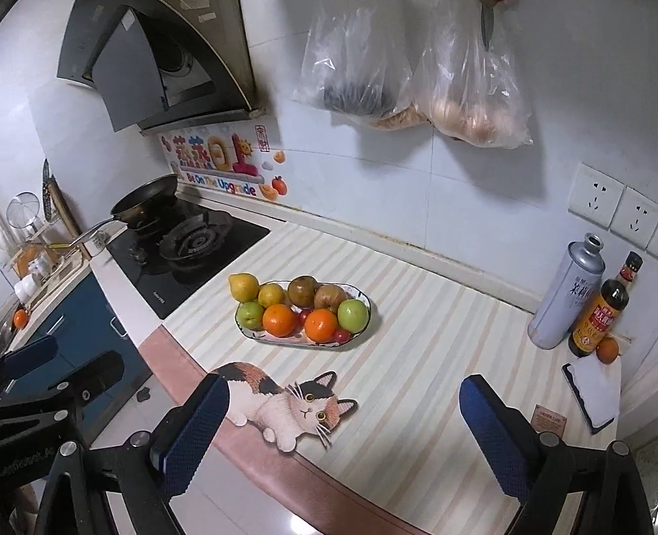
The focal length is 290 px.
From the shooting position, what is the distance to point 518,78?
0.848ft

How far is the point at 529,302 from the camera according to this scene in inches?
20.24

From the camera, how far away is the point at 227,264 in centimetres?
76.4

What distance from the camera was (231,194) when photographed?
102.6cm

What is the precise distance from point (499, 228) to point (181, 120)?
36.39 inches

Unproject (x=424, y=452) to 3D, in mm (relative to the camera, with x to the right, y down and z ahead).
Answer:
(143, 277, 362)

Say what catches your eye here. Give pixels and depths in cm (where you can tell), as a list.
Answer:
- small orange [607,349]
- sauce bottle [599,318]
- metal can [568,299]: 36.9 cm
- oval patterned dish [302,339]: 54.4 cm

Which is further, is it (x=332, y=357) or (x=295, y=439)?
(x=332, y=357)

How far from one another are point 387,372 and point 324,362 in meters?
0.12

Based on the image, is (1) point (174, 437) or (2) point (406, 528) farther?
(2) point (406, 528)

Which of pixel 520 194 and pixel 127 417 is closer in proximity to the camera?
pixel 520 194

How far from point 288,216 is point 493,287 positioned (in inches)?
23.67

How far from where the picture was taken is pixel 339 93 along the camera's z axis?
0.40m

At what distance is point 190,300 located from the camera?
2.239 feet

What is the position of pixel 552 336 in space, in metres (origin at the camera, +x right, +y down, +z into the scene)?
(0.425, 0.121, 0.426)

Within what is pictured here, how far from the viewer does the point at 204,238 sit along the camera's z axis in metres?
0.85

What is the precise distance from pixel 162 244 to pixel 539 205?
0.97m

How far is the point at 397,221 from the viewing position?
25.55 inches
